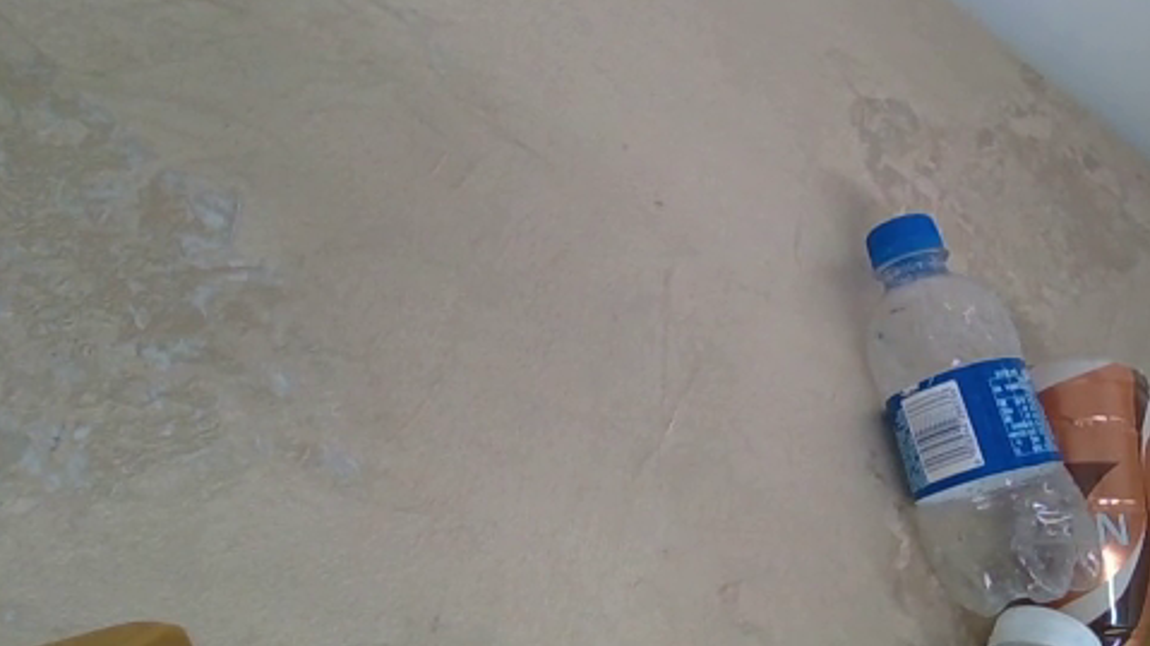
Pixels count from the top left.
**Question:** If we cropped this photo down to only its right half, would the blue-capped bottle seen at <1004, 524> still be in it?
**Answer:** yes

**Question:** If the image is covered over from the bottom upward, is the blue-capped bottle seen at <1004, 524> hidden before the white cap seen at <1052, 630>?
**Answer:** no

